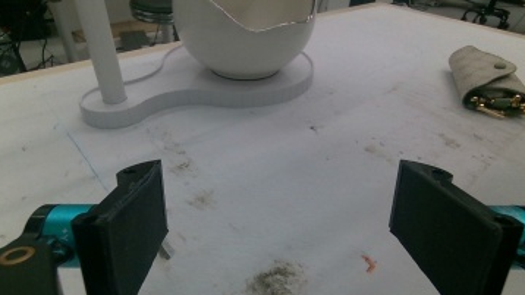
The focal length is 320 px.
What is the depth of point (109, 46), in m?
0.25
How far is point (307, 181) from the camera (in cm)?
22.6
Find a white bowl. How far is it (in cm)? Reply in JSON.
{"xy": [245, 35], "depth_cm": 26.3}
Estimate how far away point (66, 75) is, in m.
0.34
